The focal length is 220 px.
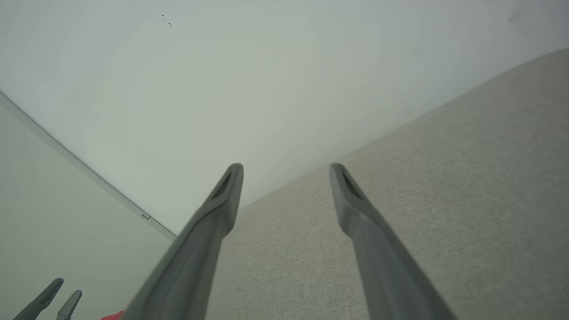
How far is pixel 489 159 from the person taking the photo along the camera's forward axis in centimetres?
23.8

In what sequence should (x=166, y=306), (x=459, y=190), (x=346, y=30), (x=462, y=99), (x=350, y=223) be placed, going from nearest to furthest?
(x=166, y=306) → (x=350, y=223) → (x=459, y=190) → (x=462, y=99) → (x=346, y=30)

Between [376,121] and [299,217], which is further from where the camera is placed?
[376,121]

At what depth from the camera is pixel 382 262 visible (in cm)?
6.2

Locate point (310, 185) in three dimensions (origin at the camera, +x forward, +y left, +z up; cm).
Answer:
(44.9, -5.6, -5.8)

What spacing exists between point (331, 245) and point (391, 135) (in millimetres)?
246

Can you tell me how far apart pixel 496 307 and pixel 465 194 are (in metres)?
0.112

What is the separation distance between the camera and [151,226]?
39.53 inches

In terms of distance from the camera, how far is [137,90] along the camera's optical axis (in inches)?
26.97

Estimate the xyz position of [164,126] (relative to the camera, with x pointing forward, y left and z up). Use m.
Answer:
(0.736, 0.407, 0.105)

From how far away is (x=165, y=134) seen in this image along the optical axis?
75.4cm

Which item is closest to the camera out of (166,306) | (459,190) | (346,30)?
(166,306)

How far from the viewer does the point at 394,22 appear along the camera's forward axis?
0.478 m

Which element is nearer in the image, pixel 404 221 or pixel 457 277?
pixel 457 277

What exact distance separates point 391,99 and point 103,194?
116.5cm

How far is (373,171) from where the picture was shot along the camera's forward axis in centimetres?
35.2

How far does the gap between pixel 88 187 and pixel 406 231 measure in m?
1.161

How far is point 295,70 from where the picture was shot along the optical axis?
0.568m

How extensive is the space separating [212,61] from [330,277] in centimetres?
59.0

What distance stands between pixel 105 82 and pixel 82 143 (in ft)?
1.122

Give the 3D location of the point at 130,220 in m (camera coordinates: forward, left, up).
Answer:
(0.948, 0.687, -0.283)

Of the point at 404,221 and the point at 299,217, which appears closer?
the point at 404,221

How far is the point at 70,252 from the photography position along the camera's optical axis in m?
0.750
